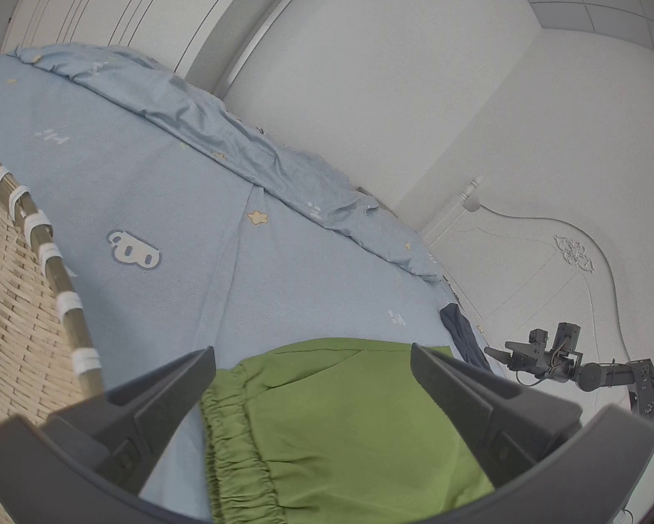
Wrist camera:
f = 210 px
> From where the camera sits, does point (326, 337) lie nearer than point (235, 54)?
Yep.
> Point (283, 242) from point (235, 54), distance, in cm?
135.1
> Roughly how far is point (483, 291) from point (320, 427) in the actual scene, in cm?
108.9
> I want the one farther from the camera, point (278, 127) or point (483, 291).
point (278, 127)
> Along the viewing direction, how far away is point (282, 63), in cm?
95.4
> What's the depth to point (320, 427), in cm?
13.7
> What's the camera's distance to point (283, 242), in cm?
31.6
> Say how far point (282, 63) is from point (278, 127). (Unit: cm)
40.7
